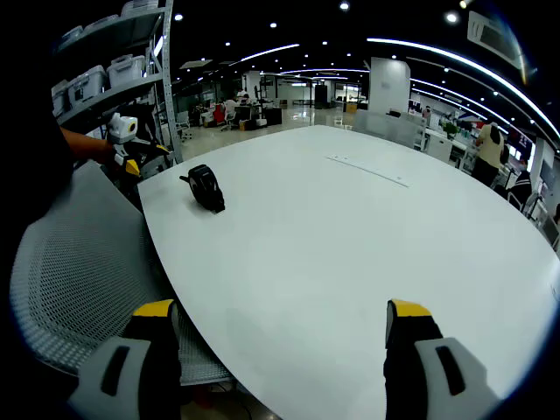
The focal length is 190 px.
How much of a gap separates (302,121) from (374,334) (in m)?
5.12

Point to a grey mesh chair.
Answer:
(80, 272)

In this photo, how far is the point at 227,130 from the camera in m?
4.30

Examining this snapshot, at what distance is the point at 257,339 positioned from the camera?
0.18 metres

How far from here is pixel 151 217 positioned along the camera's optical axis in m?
0.37

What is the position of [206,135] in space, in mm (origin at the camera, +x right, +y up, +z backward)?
(-1946, 2078, -4157)

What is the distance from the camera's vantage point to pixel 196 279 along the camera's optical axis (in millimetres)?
241

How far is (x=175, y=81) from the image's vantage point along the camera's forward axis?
435.6 centimetres

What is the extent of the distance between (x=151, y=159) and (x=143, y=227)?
2.684 feet

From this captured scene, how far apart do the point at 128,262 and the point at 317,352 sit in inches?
12.47

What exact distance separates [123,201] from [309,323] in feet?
1.51

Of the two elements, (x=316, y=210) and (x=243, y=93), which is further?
(x=243, y=93)

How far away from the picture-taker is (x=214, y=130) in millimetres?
4524

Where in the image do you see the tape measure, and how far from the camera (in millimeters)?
[206,185], 352 millimeters

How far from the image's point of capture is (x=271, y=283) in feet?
0.78

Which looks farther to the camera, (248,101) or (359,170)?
(248,101)

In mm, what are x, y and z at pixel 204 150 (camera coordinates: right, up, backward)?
(-1501, 1264, -3168)

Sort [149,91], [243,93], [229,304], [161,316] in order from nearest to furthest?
[161,316] < [229,304] < [149,91] < [243,93]

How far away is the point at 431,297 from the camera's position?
7.46 inches
